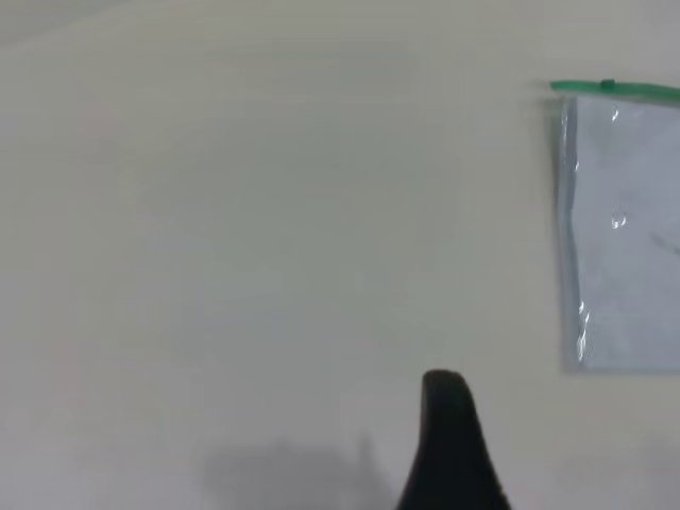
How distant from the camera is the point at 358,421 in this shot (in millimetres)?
481

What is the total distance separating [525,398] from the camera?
0.490m

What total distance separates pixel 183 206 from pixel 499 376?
0.283 meters

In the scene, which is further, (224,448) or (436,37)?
(436,37)

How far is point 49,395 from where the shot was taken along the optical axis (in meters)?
0.481

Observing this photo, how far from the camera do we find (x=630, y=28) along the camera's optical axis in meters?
0.589

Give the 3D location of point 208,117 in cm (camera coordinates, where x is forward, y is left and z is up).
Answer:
(55.2, 11.7, 12.3)

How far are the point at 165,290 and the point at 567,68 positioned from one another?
39.1 centimetres

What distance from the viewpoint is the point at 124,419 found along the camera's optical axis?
478mm

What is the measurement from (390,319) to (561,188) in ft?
0.593

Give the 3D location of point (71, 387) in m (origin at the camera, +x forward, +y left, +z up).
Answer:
(0.483, 0.203, -0.092)

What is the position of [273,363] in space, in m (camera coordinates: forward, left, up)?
(0.492, 0.056, -0.077)

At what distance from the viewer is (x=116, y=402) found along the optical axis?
48.1 centimetres

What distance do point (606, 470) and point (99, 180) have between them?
44.9 centimetres

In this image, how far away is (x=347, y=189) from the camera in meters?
0.535

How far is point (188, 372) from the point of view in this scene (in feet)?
1.603

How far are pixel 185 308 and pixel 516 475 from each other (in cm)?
27.6

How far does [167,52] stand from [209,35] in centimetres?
4.0

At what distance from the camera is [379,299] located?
0.509 meters
